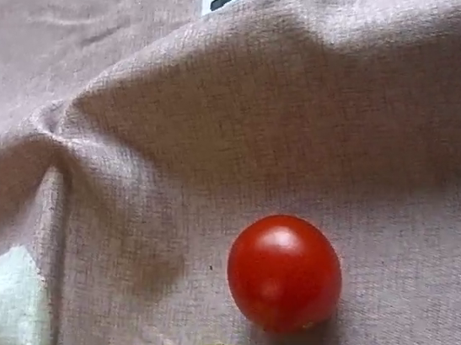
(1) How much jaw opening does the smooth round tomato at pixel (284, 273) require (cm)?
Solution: approx. 2.7cm
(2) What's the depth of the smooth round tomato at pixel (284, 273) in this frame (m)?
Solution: approx. 0.122m
